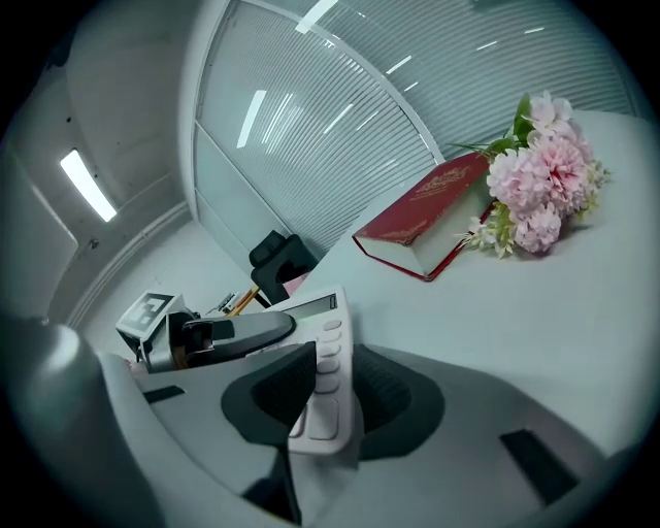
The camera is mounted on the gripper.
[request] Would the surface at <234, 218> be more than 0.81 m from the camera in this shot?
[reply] yes
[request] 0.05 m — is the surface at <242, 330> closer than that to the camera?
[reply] no
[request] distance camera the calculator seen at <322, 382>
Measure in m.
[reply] Close to 0.097 m.
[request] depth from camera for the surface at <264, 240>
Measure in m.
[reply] Roughly 1.285 m.
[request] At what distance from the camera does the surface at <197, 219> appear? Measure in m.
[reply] It's about 2.586 m away.
